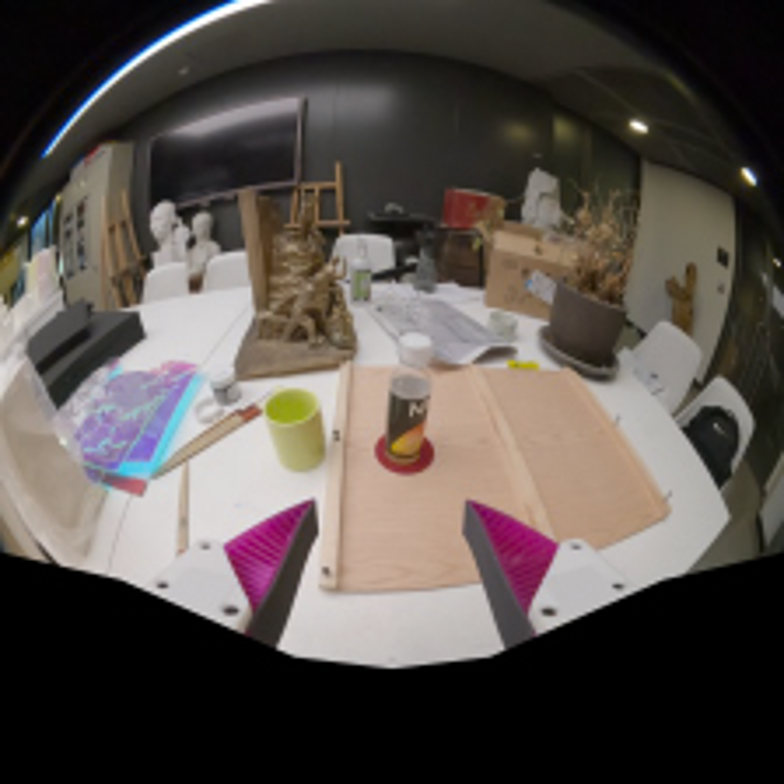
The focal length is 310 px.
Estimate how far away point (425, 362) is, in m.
0.361
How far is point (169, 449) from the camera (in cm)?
41.7
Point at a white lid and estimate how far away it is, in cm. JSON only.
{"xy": [414, 348], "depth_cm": 35.1}
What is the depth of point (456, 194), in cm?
185.5
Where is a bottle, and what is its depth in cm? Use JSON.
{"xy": [411, 386], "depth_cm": 37.2}
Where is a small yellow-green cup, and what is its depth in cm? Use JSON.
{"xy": [299, 442], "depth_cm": 38.6}
